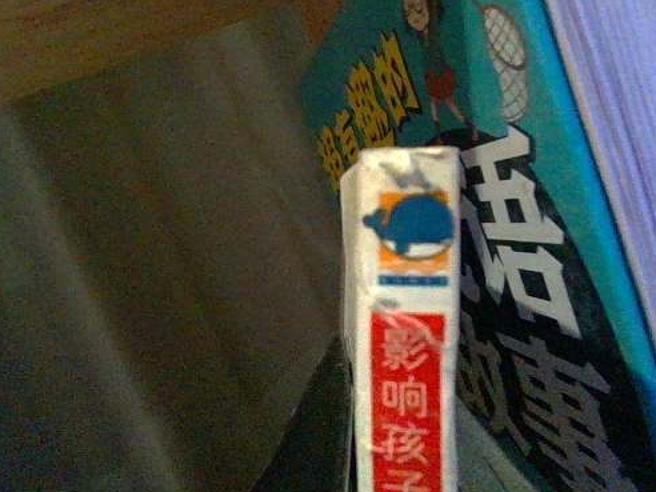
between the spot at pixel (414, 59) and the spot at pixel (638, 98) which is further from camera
the spot at pixel (414, 59)
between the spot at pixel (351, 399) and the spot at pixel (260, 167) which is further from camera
the spot at pixel (260, 167)
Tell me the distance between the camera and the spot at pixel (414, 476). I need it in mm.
approx. 68 mm
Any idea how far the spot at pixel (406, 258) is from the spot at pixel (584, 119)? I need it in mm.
approx. 39 mm
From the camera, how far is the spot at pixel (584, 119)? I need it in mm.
approx. 82 mm
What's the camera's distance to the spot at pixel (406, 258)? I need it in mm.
approx. 68 mm
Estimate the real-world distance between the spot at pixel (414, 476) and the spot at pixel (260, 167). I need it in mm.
approx. 419 mm
